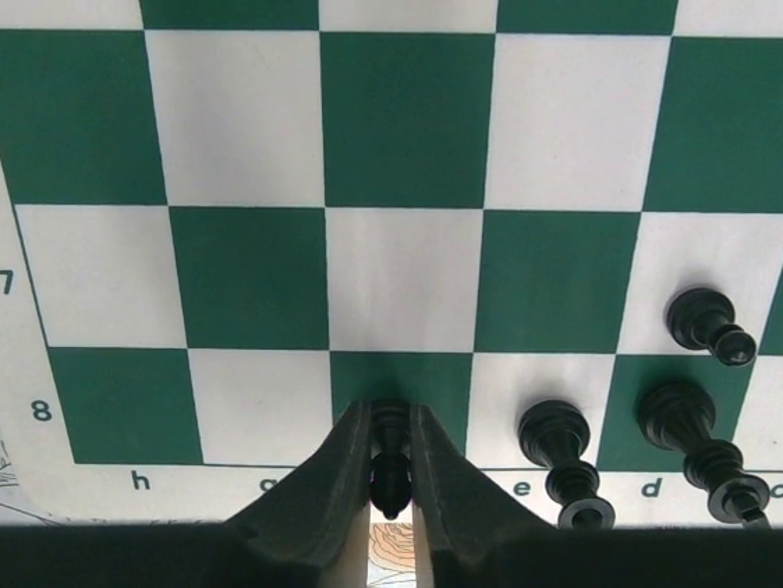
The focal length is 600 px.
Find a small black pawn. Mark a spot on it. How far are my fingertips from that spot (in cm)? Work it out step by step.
Where the fingertips would meet: at (394, 416), depth ~ 14.9 cm
Small black pawn: at (701, 314), depth ~ 14.3 cm
Forward = object depth - fingertip depth = 14.3 - 14.9 = -0.6 cm
Right of the fingertips ~ 7.4 cm
Down from the fingertips ~ -2.5 cm
Total distance = sqrt(forward**2 + right**2 + down**2) = sqrt((-0.6)**2 + 7.4**2 + (-2.5)**2) = 7.8 cm
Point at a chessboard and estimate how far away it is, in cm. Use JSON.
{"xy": [298, 208], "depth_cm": 14.0}
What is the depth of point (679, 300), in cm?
14.8
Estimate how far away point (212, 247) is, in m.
0.145
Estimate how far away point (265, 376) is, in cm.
15.9
